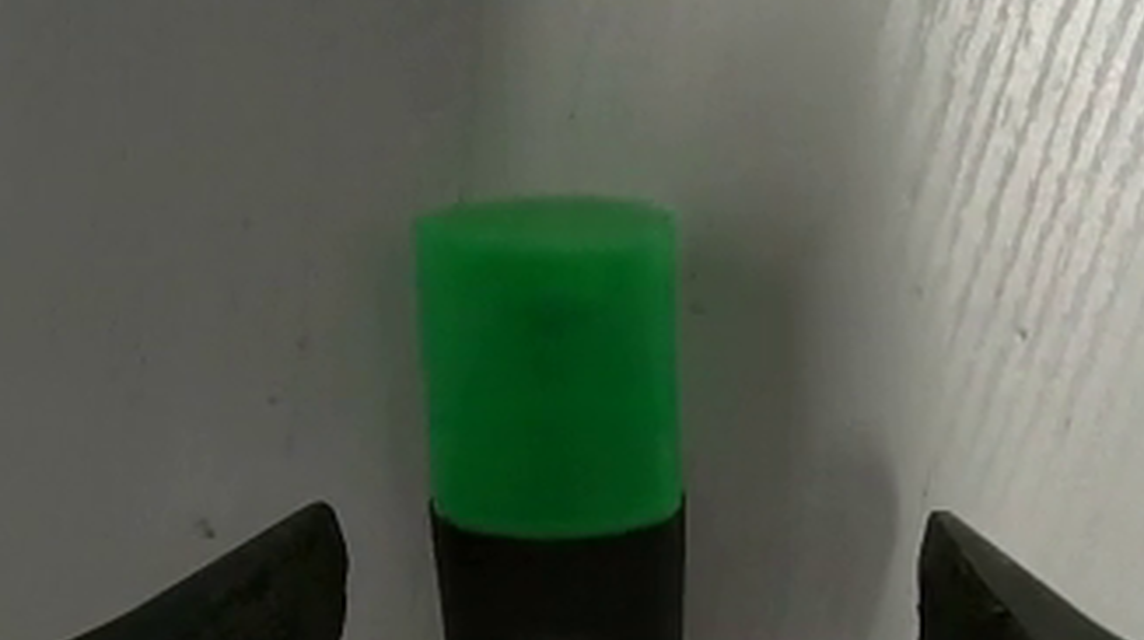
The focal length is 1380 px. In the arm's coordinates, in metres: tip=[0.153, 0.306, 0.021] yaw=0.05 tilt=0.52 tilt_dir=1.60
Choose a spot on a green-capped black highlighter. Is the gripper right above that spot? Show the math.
Green-capped black highlighter: at (547, 292)
Where the gripper would land: (625, 544)
Gap right in the picture ≈ -0.007 m
Gap up in the picture ≈ 0.030 m
Picture right, in the arm's axes = (cos(yaw), sin(yaw)) = (cos(0.05), sin(0.05)) = (0.999, 0.050)
Picture up, in the arm's axes = (-sin(yaw), cos(yaw)) = (-0.050, 0.999)
Move = gap right * picture right + gap up * picture up = -0.007 * (0.999, 0.050) + 0.030 * (-0.050, 0.999) = (-0.008, 0.030) m
Target = tip + move = (0.153, 0.306) + (-0.008, 0.030) = (0.145, 0.336) m
Length of the move = sqrt((-0.008)^2 + 0.030^2) = 0.031 m
Lined up (within 0.02 m)? 0.031 >= 0.02, so no
